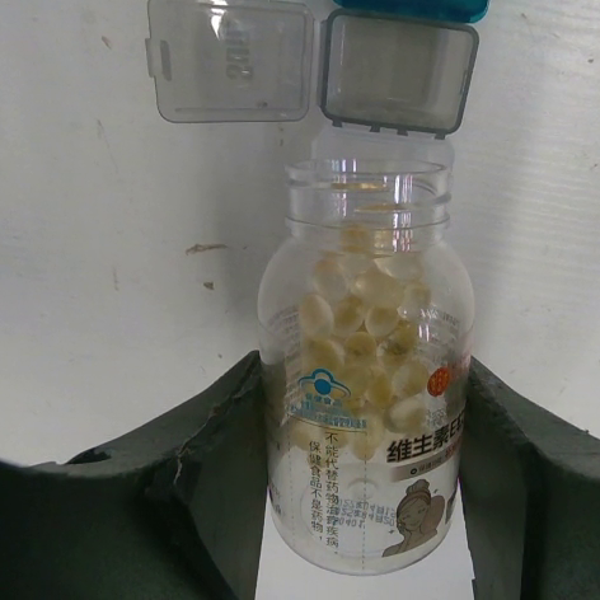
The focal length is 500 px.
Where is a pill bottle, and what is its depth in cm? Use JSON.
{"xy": [368, 294], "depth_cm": 9.8}
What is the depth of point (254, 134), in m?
0.159
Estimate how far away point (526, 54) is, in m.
0.144
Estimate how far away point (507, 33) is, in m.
0.141
